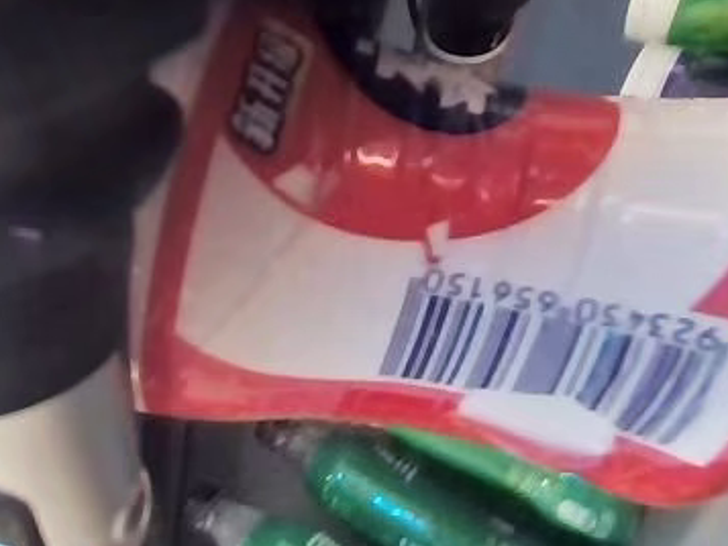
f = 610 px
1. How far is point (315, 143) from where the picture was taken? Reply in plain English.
7.7 cm.
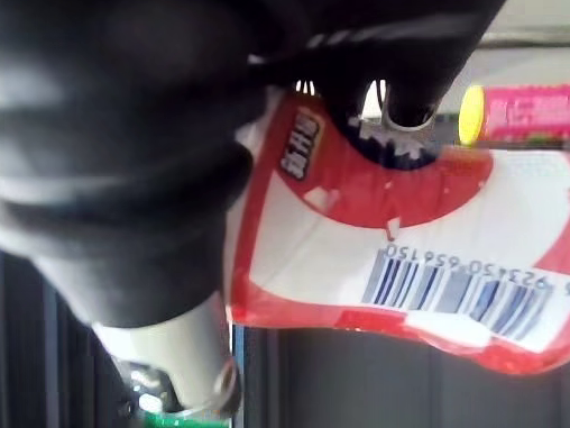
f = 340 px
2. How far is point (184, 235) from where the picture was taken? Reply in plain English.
6.0 cm.
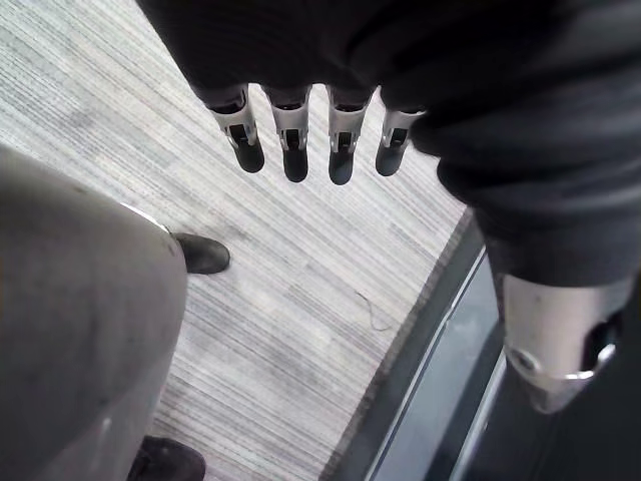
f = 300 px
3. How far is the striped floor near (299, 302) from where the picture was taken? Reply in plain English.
57.8 cm.
